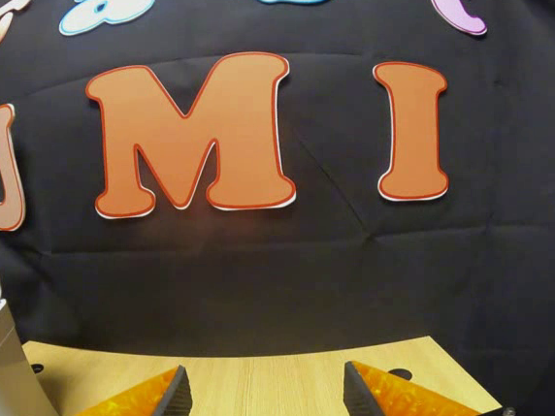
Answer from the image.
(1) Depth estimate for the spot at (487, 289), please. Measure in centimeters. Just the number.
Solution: 63.3
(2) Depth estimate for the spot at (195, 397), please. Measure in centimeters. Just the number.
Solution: 46.6
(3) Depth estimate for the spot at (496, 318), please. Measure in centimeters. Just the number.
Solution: 65.3
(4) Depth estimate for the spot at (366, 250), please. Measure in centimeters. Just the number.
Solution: 58.4
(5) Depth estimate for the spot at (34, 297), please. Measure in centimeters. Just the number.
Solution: 53.2
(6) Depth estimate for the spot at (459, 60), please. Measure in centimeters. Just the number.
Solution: 54.9
